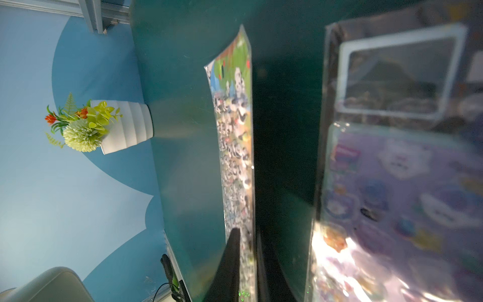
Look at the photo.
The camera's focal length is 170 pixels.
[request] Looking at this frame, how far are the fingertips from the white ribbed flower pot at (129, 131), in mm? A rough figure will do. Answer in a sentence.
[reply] The gap between the jaw tips and the white ribbed flower pot at (129, 131) is about 432 millimetres.
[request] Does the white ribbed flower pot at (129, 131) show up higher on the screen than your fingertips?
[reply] Yes.
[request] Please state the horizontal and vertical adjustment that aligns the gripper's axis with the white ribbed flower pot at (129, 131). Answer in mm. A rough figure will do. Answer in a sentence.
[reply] In the tool frame, pointing the fingers straight at the white ribbed flower pot at (129, 131) calls for a shift of 280 millimetres left and 68 millimetres down.
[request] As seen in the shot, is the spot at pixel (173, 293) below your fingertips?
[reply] Yes.
